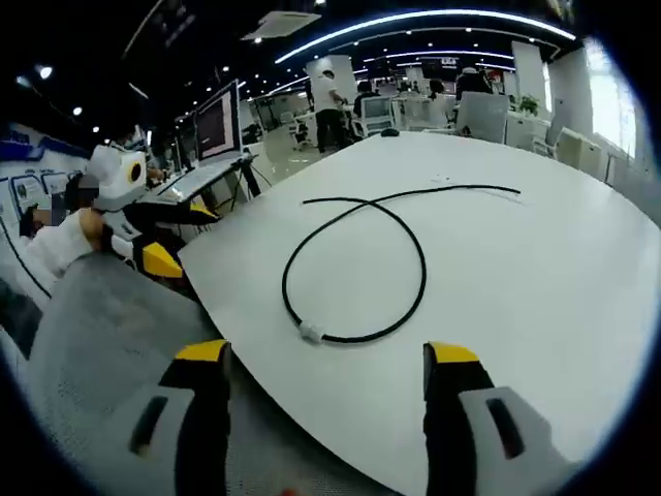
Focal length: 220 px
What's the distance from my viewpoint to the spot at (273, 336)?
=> 25.7 centimetres
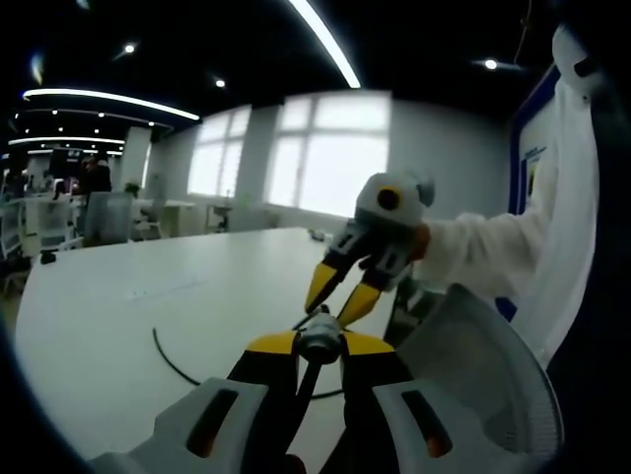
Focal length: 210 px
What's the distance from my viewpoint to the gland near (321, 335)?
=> 9.6 centimetres
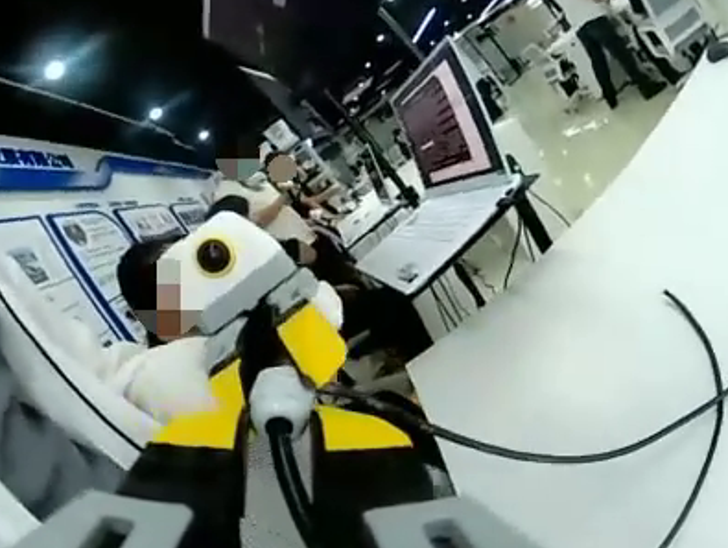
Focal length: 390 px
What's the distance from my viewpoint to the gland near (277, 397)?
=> 12.0 centimetres
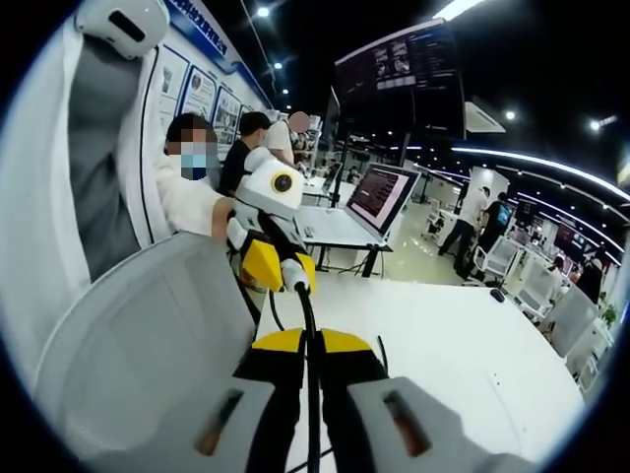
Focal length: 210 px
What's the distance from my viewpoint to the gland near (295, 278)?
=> 15.5 centimetres
